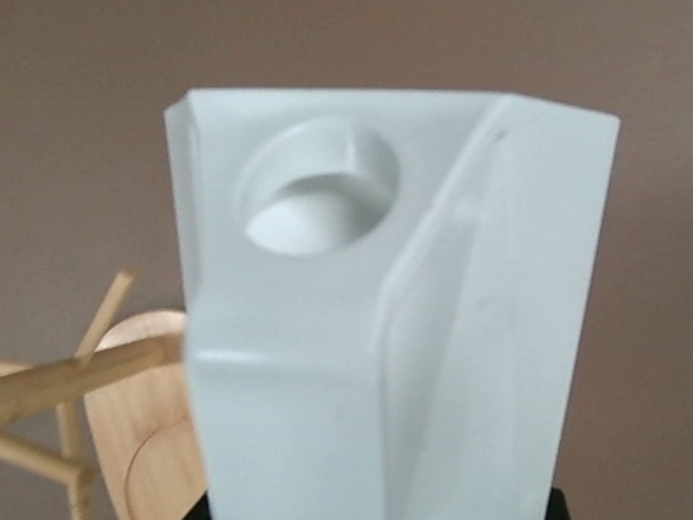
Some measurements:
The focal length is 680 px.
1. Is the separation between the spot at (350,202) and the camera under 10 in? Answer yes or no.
Yes
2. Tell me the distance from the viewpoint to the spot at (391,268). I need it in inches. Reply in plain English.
The spot at (391,268) appears at a camera distance of 4.2 in.
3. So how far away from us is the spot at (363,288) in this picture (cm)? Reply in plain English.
The depth of the spot at (363,288) is 10.6 cm.
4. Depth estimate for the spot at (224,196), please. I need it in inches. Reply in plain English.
Seen from the camera, the spot at (224,196) lies at a depth of 4.6 in.
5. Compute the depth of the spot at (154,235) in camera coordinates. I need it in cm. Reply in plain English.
The camera is separated from the spot at (154,235) by 57.2 cm.
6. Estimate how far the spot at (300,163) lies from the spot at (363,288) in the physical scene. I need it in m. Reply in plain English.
The estimated distance from the spot at (300,163) to the spot at (363,288) is 0.031 m.
